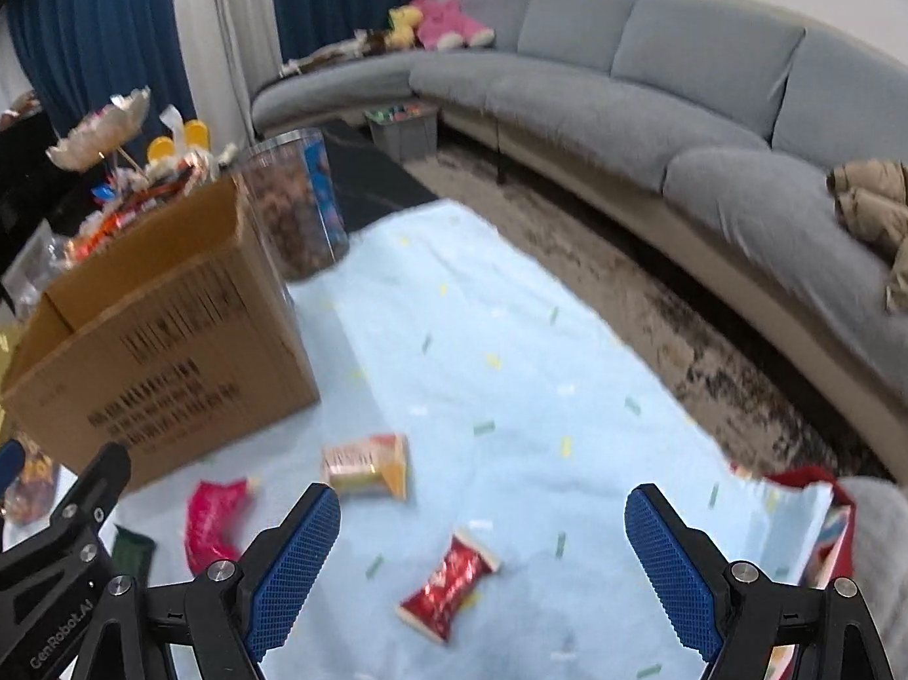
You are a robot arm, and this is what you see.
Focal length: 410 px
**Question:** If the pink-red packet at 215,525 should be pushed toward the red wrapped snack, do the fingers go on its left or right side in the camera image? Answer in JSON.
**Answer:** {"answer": "left"}

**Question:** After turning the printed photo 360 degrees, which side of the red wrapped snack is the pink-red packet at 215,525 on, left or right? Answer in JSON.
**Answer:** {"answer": "left"}

